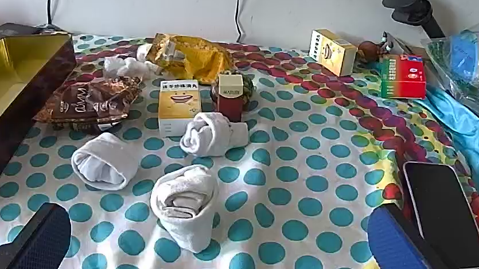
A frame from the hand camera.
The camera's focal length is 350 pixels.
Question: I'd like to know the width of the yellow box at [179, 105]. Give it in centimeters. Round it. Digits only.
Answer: 5

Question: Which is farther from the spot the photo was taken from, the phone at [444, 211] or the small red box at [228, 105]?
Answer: small red box

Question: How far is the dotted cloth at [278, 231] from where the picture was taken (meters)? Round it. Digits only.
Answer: 0.30

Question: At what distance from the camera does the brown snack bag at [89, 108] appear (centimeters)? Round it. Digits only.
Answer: 41

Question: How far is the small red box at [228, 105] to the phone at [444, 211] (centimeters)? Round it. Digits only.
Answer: 27

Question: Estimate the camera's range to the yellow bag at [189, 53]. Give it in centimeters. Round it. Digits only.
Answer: 53

